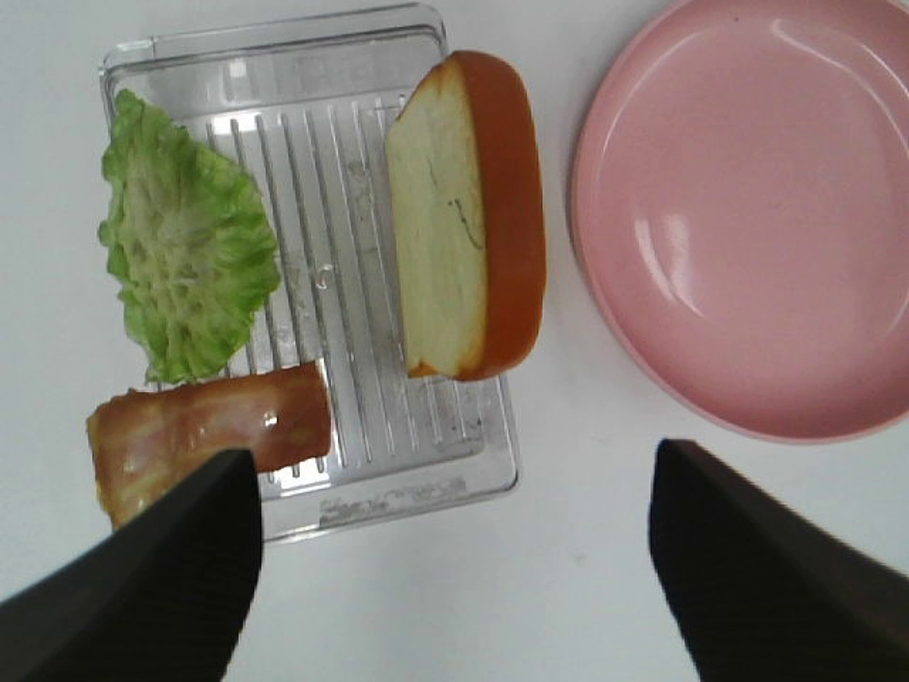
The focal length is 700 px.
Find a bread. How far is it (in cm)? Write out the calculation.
Pixel: (463, 215)
Edge pixels: (453, 53), (482, 379)
Apparent size = √((482 - 453)² + (379 - 53)²) = 327 px
True size ≈ 9.6 cm
Depth = focal length · true size / apparent size = 700 · 9.6 / 327 = 20.6 cm
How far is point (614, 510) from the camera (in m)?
0.33
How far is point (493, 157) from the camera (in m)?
0.19
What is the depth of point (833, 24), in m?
0.33
